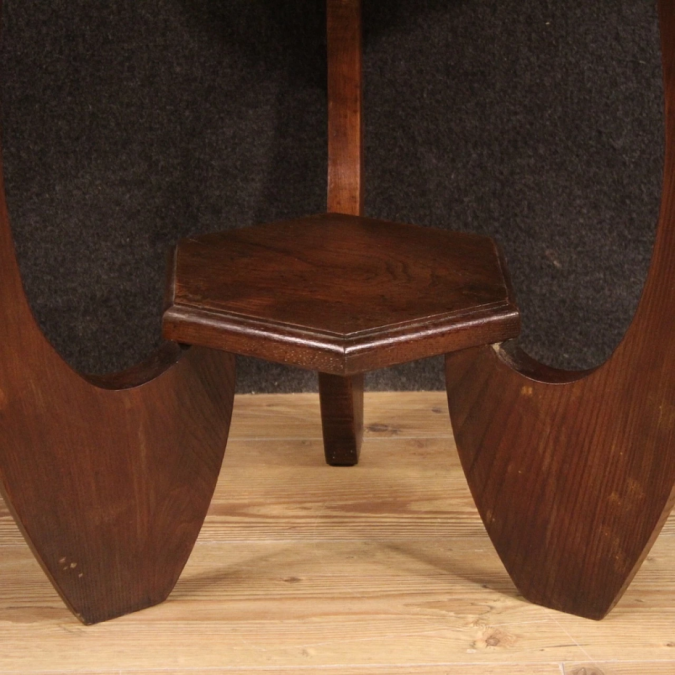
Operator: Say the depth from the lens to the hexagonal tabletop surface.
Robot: 1.28 metres
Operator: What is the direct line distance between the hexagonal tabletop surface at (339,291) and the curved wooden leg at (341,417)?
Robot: 0.29 metres
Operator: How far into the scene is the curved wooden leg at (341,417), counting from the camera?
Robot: 1.54 metres
